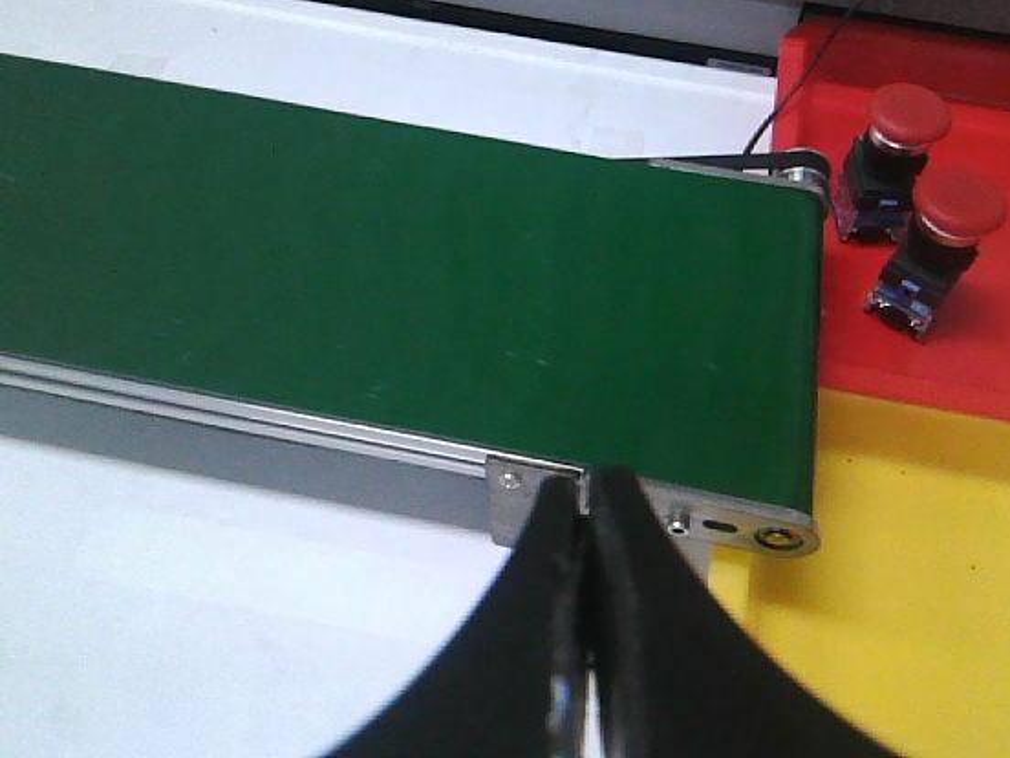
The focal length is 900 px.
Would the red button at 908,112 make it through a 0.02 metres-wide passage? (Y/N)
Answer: N
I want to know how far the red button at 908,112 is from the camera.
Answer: 0.409 metres
